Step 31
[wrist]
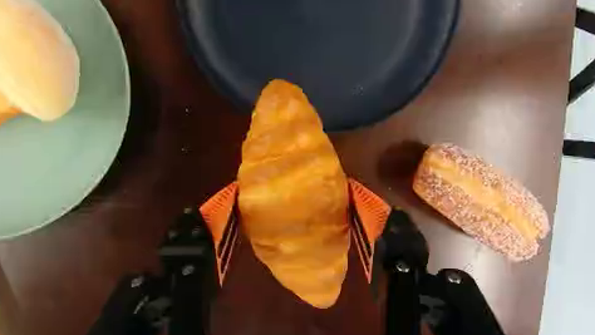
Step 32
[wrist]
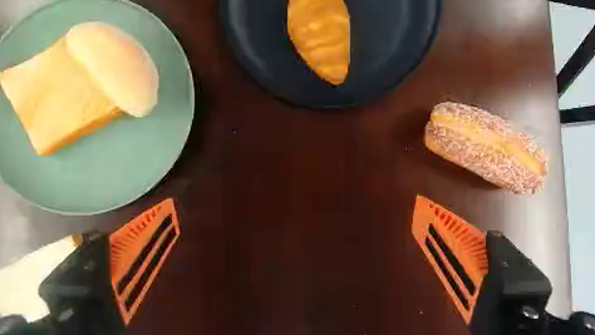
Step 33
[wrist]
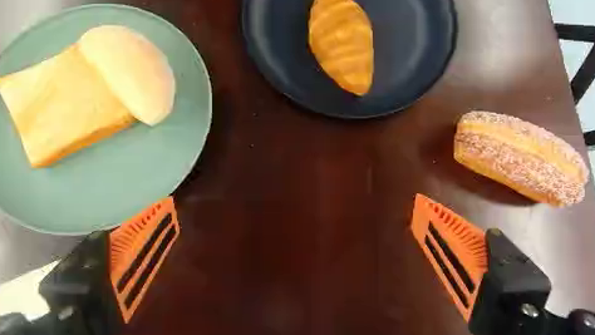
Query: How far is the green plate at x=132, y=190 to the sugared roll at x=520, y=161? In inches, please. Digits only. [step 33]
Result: 15.3
